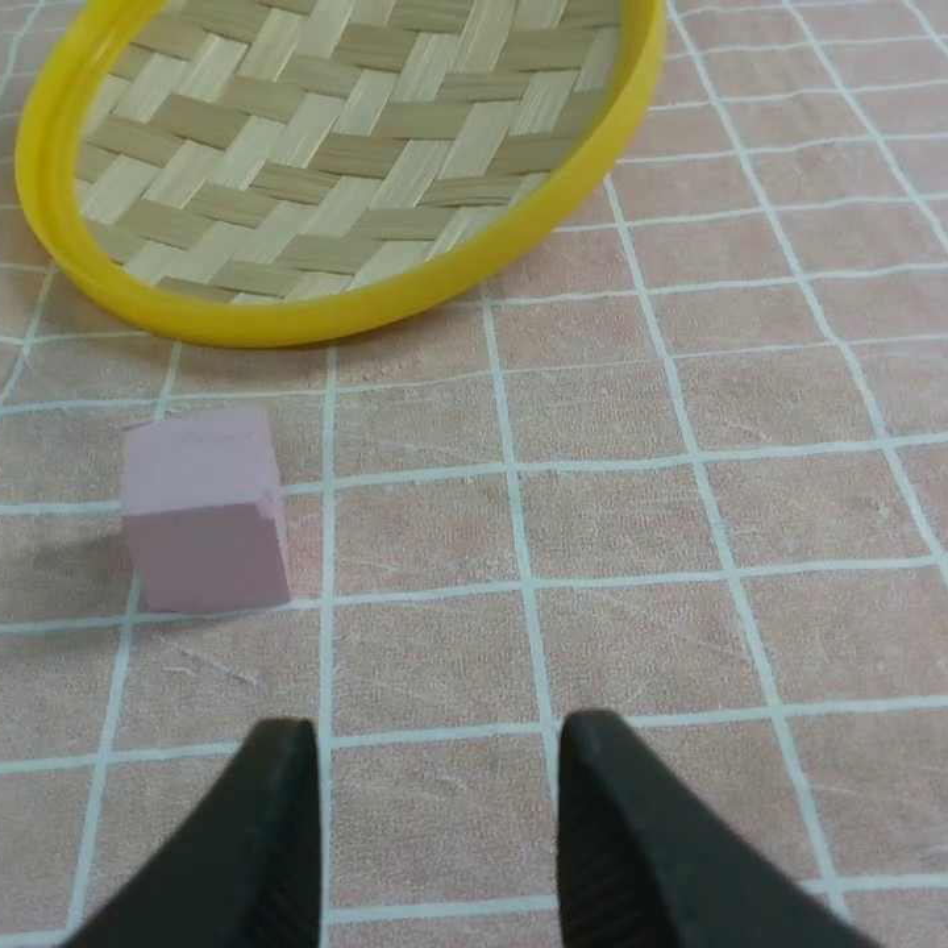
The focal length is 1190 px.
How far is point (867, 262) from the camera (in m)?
0.369
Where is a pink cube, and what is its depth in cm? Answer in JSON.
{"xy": [204, 512], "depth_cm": 26.6}
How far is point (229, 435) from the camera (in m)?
0.282
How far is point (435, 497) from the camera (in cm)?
31.0
